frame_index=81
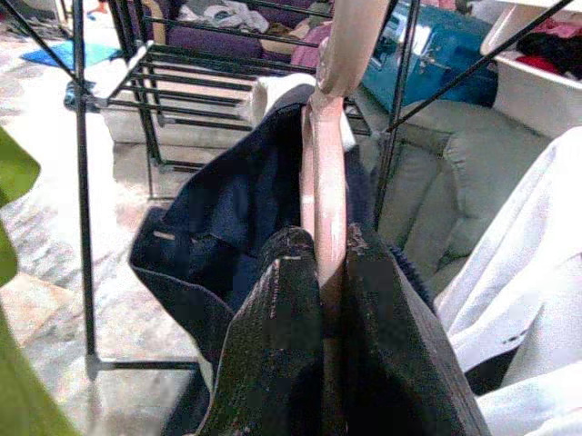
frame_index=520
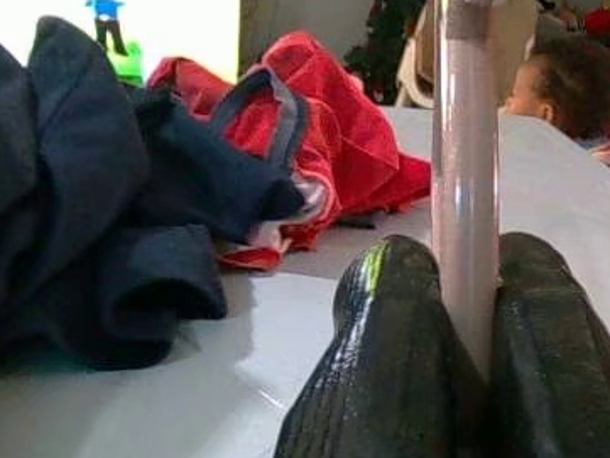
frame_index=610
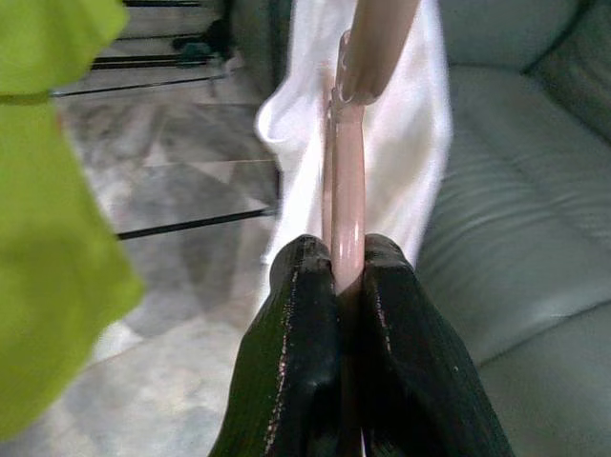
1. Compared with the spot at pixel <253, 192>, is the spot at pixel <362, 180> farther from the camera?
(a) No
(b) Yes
a
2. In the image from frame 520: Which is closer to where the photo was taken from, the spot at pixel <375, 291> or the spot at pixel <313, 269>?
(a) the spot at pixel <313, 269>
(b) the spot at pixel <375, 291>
b
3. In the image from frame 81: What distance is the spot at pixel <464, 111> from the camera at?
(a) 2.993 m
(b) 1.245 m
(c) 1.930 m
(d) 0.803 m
d
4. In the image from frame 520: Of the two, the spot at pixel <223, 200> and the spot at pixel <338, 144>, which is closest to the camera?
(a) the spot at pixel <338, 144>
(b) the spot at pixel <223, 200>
b
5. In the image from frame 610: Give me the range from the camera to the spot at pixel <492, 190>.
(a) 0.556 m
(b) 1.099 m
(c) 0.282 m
a
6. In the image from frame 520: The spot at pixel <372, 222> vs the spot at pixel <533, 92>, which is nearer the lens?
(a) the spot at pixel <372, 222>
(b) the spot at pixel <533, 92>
a
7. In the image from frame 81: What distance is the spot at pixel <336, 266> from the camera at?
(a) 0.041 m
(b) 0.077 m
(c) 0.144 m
b
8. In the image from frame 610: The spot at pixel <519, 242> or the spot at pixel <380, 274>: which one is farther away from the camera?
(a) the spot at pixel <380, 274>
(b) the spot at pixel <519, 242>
b
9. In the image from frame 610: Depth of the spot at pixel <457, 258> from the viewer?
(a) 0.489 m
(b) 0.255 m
a
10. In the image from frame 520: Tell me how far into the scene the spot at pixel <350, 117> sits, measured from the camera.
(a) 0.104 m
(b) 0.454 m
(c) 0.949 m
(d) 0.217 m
b
